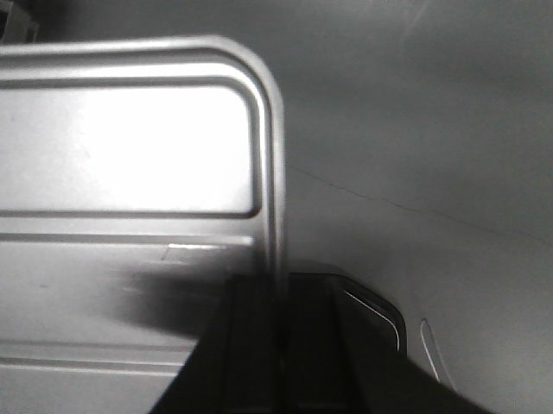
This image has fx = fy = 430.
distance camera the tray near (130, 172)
11.0 centimetres.
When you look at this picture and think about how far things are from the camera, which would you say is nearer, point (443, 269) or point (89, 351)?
Looks like point (89, 351).
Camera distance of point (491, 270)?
I'd say 92.8 centimetres.
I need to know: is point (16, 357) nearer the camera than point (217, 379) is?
no
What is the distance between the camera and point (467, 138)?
92.9 centimetres, roughly.
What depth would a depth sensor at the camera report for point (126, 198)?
Around 11.2 centimetres.
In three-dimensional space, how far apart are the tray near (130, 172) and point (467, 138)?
Roughly 94.2 centimetres.
